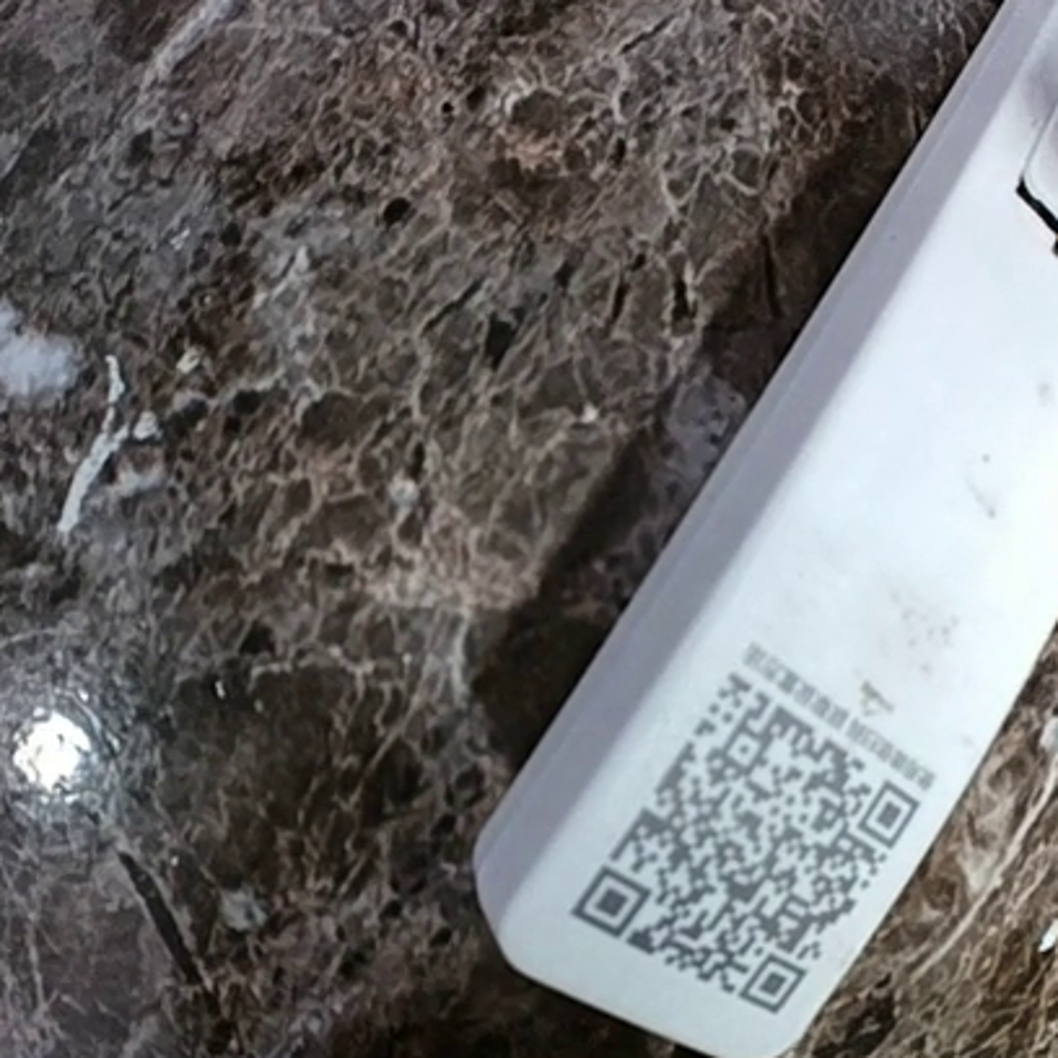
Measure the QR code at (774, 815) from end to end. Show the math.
Real size: about 2.6 cm
Edges: (673, 967), (831, 732)
Apparent size = sqrt((831 - 673)^2 + (967 - 732)^2) = 283 px
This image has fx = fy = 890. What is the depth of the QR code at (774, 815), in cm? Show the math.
Distance = focal length * real size / apparent size = 890 * 2.6 / 283 = 8.2 cm
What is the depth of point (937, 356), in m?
0.076
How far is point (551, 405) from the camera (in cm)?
9.0
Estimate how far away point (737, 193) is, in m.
0.092
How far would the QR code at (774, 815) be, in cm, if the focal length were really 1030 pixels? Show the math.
Distance = focal length * real size / apparent size = 1030 * 2.6 / 283 = 9.5 cm
